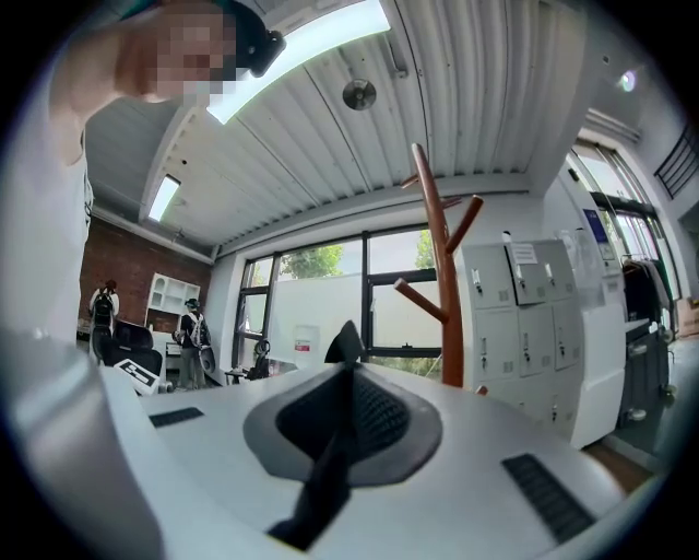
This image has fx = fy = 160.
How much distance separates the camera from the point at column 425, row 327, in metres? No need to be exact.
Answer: 1.7 metres
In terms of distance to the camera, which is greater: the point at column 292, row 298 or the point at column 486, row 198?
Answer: the point at column 292, row 298
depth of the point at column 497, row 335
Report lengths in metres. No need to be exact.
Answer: 0.8 metres
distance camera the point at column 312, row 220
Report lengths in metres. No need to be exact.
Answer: 2.2 metres
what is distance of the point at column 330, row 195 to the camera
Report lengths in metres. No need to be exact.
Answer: 2.0 metres
